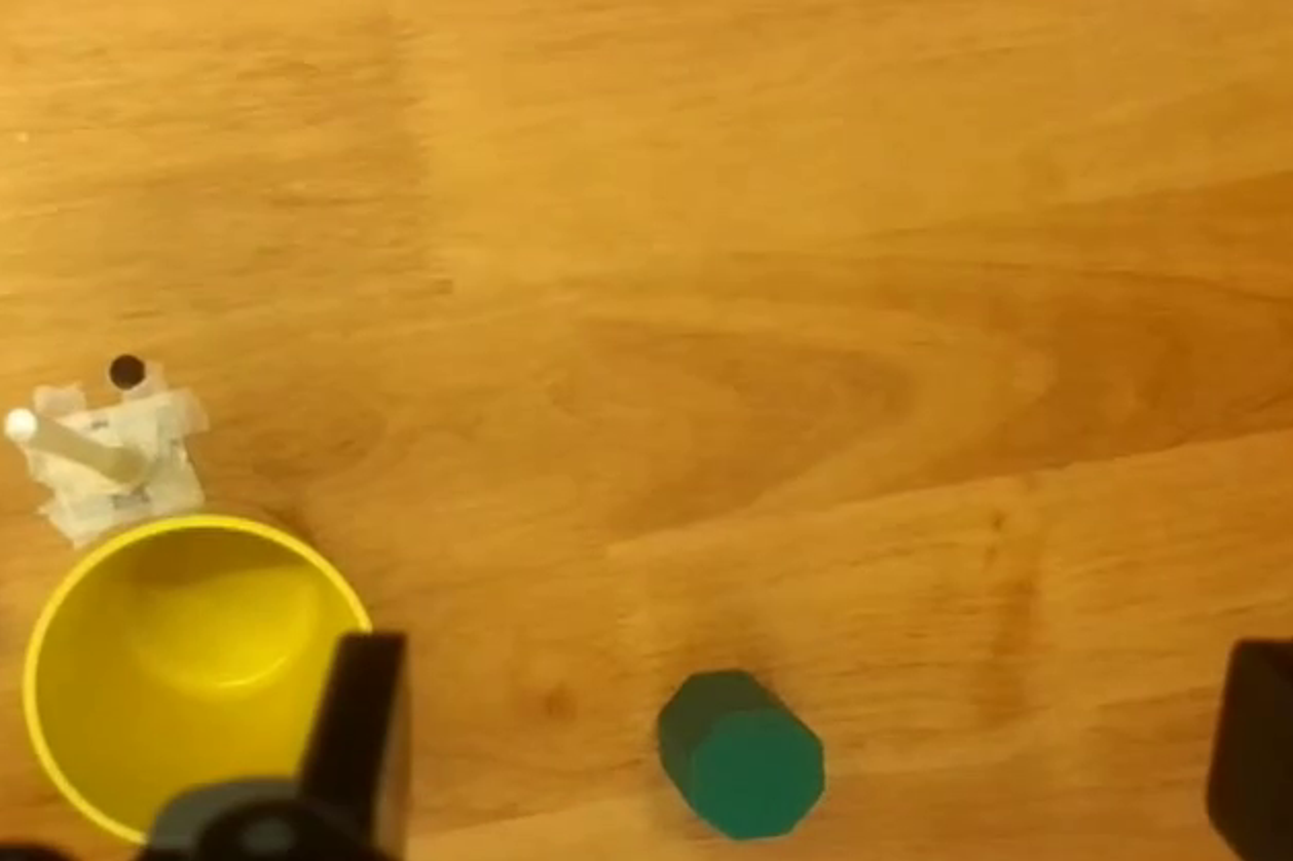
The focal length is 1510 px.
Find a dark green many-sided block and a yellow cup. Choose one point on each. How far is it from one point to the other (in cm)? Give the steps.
Dark green many-sided block: at (741, 753), depth ≈ 40.6 cm
Yellow cup: at (194, 623), depth ≈ 40.6 cm
Gap across the image ≈ 15.1 cm
Depth gap = 40.6 - 40.6 = 0.0 cm
Distance = √(gap across the image² + depth gap²) = √(15.1² + 0.0²) = 15.1 cm
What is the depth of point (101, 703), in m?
0.373
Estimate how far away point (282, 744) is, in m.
0.398
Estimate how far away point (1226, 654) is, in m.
0.466
